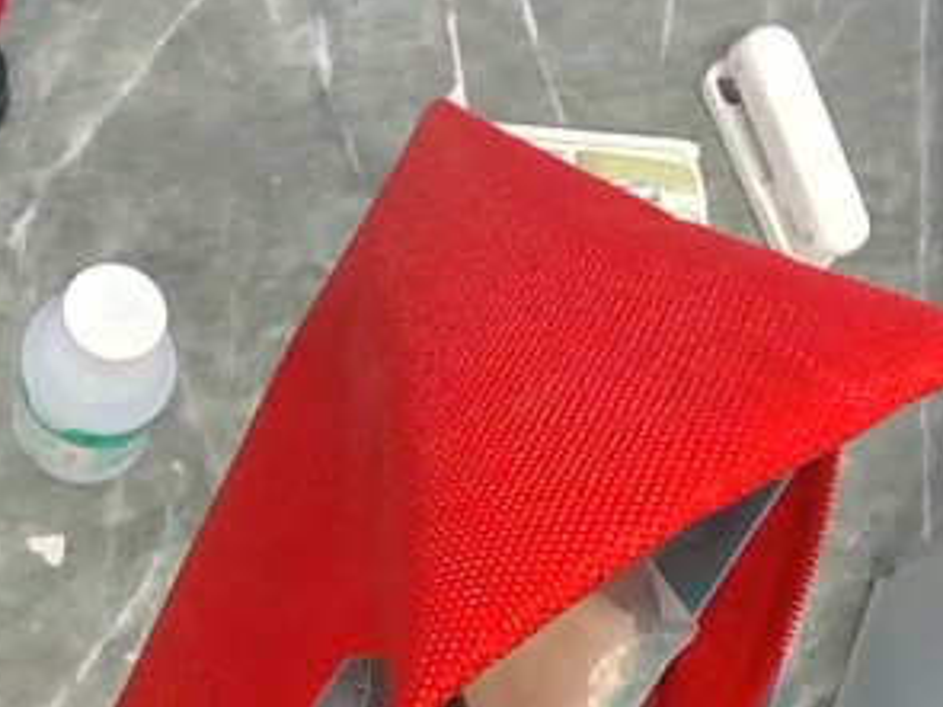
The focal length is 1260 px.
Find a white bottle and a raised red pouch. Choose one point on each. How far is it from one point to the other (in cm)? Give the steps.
White bottle: at (94, 369), depth ≈ 35.5 cm
Raised red pouch: at (525, 404), depth ≈ 14.8 cm
Difference across the image ≈ 11.6 cm
Depth difference = 35.5 - 14.8 = 20.7 cm
Straight-line distance = √(difference across the image² + depth difference²) = √(11.6² + 20.7²) = 23.7 cm
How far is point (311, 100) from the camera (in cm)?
49.8
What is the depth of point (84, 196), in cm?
45.6
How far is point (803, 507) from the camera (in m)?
0.208
